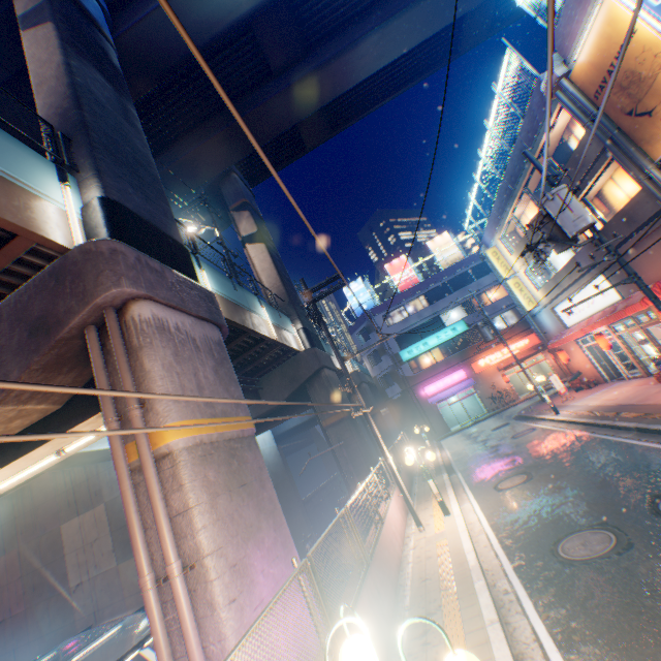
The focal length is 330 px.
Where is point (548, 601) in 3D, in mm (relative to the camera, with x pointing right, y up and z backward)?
(3612, -4483, -5465)

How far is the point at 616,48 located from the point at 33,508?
1259 inches

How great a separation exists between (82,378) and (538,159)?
20.4 m

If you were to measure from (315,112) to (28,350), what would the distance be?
2518 cm

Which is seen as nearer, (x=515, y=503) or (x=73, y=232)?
(x=73, y=232)

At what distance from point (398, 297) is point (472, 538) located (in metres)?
31.3

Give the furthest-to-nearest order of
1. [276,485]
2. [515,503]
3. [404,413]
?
1. [404,413]
2. [276,485]
3. [515,503]

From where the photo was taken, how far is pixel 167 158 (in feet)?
73.7

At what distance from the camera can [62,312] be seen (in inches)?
259

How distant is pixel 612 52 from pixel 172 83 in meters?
21.2

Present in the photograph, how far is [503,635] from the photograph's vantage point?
492 cm

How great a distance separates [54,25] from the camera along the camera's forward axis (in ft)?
33.2

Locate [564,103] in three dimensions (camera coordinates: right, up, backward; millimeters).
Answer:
(8687, 8419, -12273)

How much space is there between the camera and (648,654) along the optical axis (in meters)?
3.93

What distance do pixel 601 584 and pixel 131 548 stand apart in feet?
62.4

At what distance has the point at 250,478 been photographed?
7.48 metres

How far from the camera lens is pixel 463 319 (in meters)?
36.0

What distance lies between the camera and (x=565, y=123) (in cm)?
1444

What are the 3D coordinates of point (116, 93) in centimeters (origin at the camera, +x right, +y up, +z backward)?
(-749, 829, -1155)

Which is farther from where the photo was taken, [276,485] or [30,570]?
[276,485]

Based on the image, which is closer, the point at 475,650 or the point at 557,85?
the point at 475,650

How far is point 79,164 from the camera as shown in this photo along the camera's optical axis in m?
8.33

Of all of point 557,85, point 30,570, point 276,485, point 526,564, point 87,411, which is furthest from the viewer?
point 276,485
